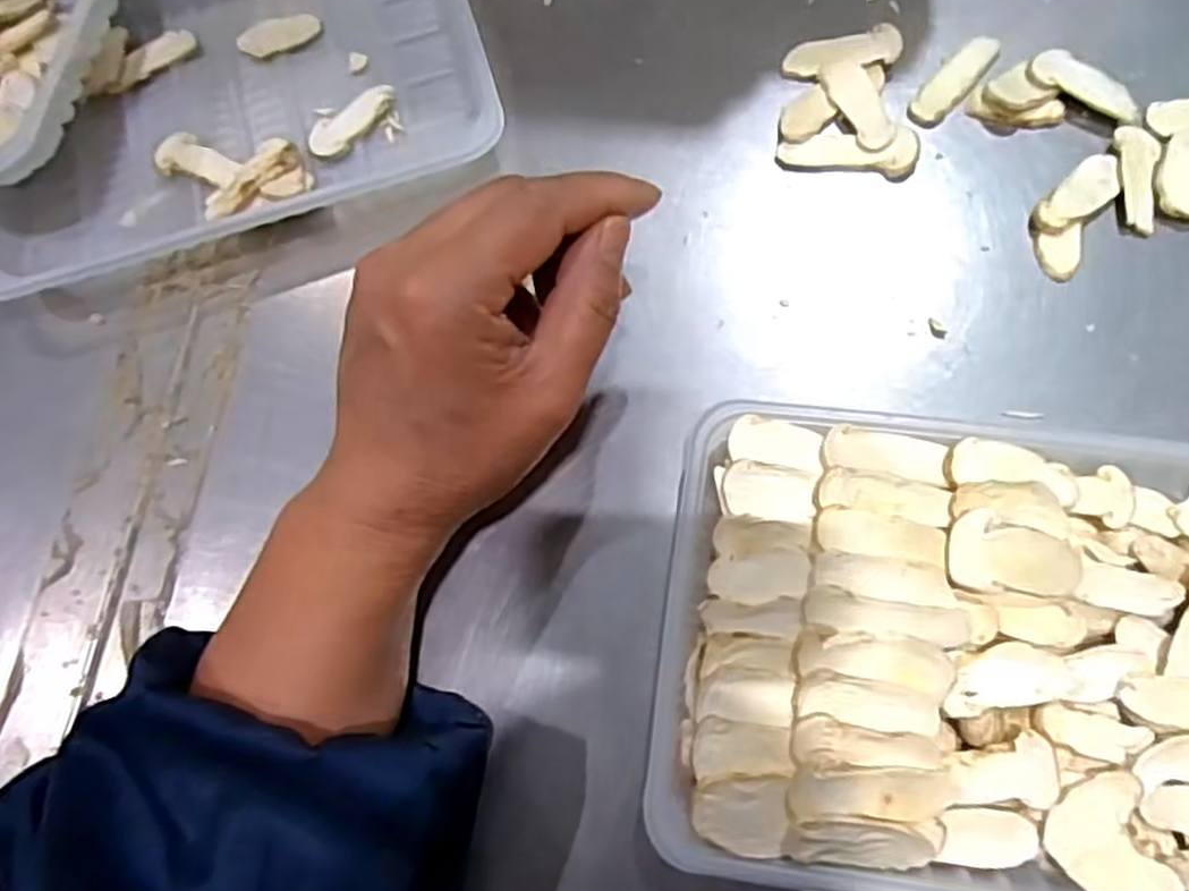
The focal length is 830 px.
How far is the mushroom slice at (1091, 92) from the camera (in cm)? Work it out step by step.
Edge pixels: (1033, 59), (1140, 115)
Actual size: about 5.5 cm
Size in the image = sqrt((1140 - 1033)^2 + (115 - 59)^2) = 121 px
Distance from the camera = focal length * actual size / size in the image = 830 * 5.5 / 121 = 37.7 cm
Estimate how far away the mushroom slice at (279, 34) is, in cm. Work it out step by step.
Edge pixels: (237, 48), (321, 22)
Actual size: about 4.2 cm
Size in the image = sqrt((321 - 237)^2 + (48 - 22)^2) = 88 px
Distance from the camera = focal length * actual size / size in the image = 830 * 4.2 / 88 = 39.6 cm
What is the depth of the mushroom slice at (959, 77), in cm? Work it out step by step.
Edge pixels: (995, 39), (914, 122)
Actual size: about 5.4 cm
Size in the image = sqrt((995 - 914)^2 + (122 - 39)^2) = 116 px
Distance from the camera = focal length * actual size / size in the image = 830 * 5.4 / 116 = 38.6 cm
